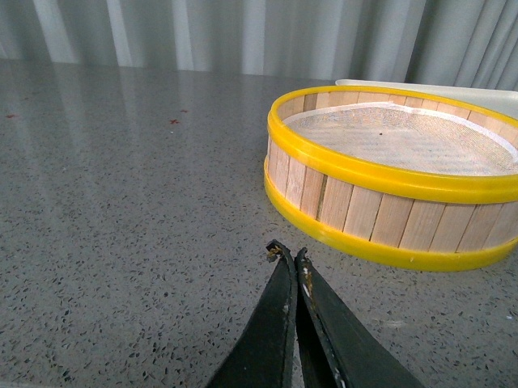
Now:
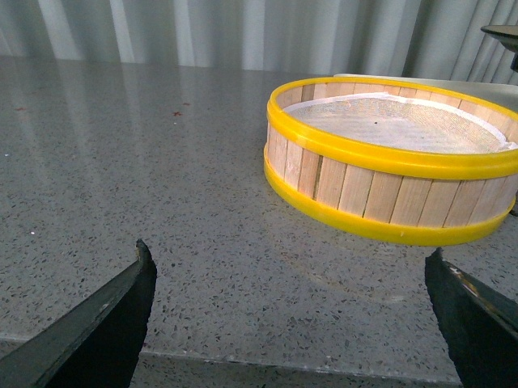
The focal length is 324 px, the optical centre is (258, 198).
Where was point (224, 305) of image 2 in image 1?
[220, 342]
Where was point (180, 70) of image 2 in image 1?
[179, 75]
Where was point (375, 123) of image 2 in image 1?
[380, 134]
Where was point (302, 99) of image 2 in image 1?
[304, 109]
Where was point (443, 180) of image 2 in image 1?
[458, 204]
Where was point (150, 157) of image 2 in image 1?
[145, 169]
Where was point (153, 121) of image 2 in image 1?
[149, 130]
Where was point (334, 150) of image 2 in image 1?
[339, 170]
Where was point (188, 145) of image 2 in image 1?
[184, 156]
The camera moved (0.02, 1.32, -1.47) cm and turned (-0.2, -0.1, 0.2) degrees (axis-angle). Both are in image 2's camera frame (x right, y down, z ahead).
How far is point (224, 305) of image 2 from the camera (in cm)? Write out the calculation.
Match in image 1: (220, 342)
Lens distortion: small
With the camera's turn undone = (220, 342) rotated by (0.2, 0.1, -0.2) degrees = (221, 341)
Parallax in y = 341 − 305 = 36 px
Pixels from centre = 341 − 198 = 143 px
Depth = (focal length × move down − pixels from centre × move ahead) ÷ parallax = (324 × 1.32 − 143 × (-1.47)) ÷ 36 = (427.68 − (-210.21)) ÷ 36 = 637.89 ÷ 36 = 17.7 cm
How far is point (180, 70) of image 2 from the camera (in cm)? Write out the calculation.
Match in image 1: (179, 75)
Lens distortion: small
With the camera's turn undone = (179, 75) rotated by (0.2, 0.1, -0.2) degrees = (179, 74)
Parallax in y = 74 − 70 = 4 px, too small to triangulate
Estimated depth ≈ 73.0 cm
